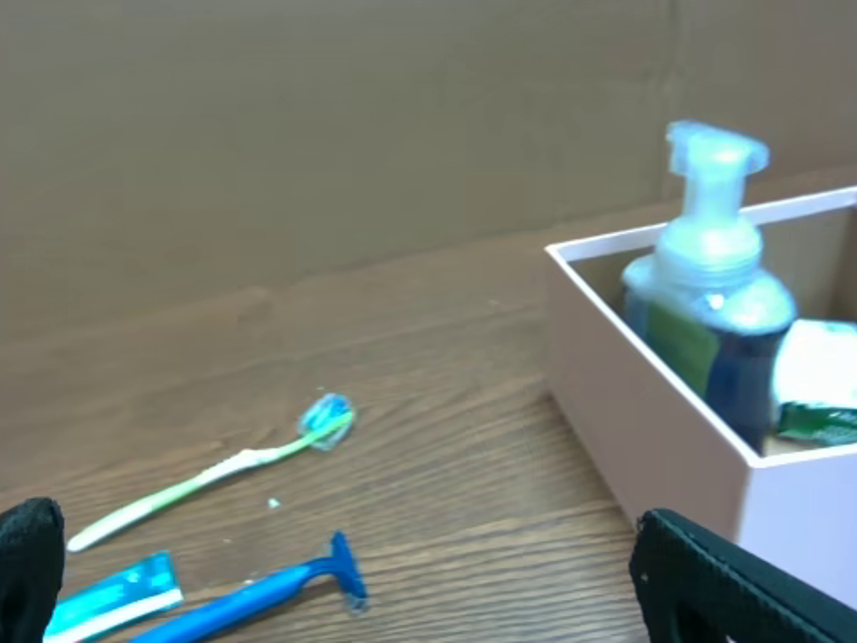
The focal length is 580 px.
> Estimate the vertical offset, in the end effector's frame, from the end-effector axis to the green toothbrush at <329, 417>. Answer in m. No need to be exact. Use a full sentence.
The TCP, moving up or down in gripper coordinates to center on the green toothbrush at <329, 417>, needs to go 0.15 metres down.
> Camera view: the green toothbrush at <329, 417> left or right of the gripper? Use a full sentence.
The green toothbrush at <329, 417> lies to the gripper's left.
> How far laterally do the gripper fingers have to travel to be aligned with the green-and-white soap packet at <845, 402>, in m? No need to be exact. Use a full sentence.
In the left-right direction, the green-and-white soap packet at <845, 402> is displaced from the claw by 0.24 metres to the right.
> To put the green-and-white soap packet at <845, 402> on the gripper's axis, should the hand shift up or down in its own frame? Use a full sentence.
For pointing at the green-and-white soap packet at <845, 402>, the required vertical shift in the gripper's frame is down.
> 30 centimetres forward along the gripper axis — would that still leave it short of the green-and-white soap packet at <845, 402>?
no
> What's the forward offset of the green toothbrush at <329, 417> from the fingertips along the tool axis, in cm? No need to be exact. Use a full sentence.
In the gripper's forward direction, the gap from the tips to the green toothbrush at <329, 417> measures 25 centimetres.
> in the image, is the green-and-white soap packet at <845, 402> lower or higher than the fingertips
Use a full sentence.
In the image, the green-and-white soap packet at <845, 402> appears higher than the fingertips.
